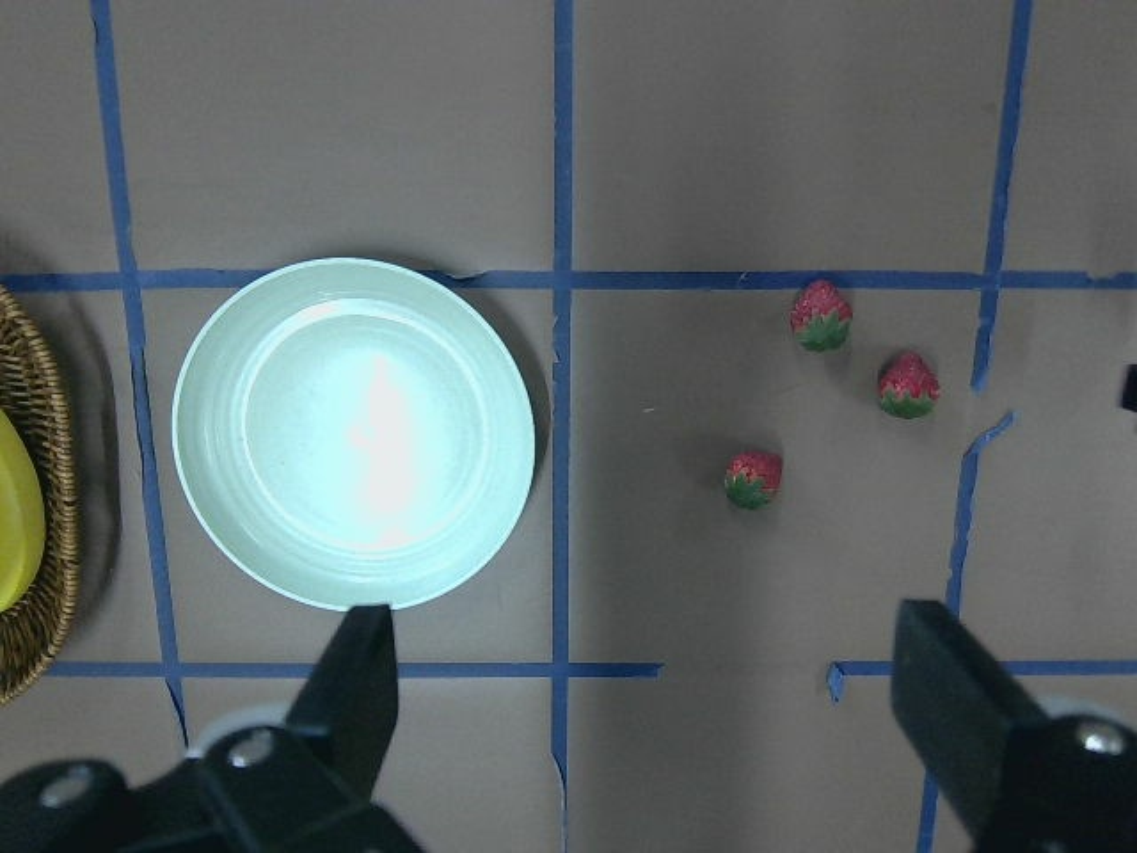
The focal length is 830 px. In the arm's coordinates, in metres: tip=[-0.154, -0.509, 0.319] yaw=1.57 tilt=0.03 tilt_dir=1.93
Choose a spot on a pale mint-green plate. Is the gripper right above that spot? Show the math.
Pale mint-green plate: at (352, 416)
Where the gripper would land: (599, 384)
Offset right in the picture ~ -0.138 m
Offset up in the picture ~ -0.014 m
Picture right, in the arm's axes = (cos(yaw), sin(yaw)) = (cos(1.57), sin(1.57)) = (0.001, 1.000)
Picture up, in the arm's axes = (-sin(yaw), cos(yaw)) = (-1.000, 0.001)
Move = offset right * picture right + offset up * picture up = -0.138 * (0.001, 1.000) + (-0.014) * (-1.000, 0.001) = (0.014, -0.138) m
New position = tip + move = (-0.154, -0.509) + (0.014, -0.138) = (-0.140, -0.647) m
Distance to move = sqrt(0.014**2 + (-0.138)**2) = 0.139 m
Lined up (within 0.02 m)? 0.139 >= 0.02, so no
